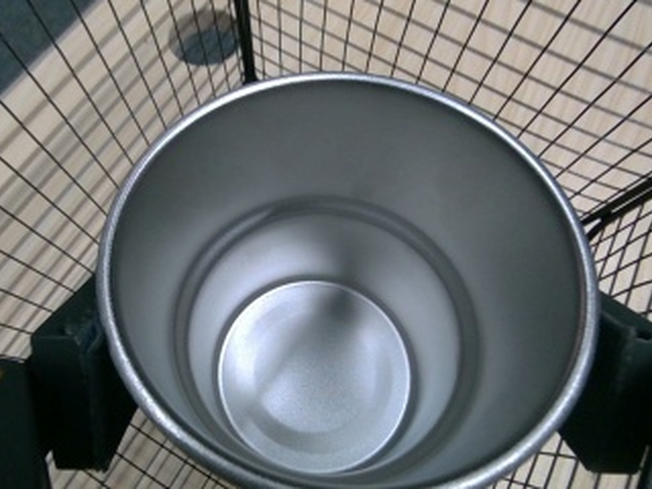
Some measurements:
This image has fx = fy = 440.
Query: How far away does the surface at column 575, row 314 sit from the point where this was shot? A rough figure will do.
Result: 6 cm
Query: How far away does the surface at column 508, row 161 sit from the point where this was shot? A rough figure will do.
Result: 8 cm
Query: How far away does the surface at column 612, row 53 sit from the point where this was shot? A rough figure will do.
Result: 31 cm
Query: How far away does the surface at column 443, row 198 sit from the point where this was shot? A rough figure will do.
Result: 9 cm
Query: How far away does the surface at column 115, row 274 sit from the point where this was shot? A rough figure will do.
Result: 6 cm
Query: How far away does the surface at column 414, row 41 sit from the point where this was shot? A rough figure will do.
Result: 30 cm
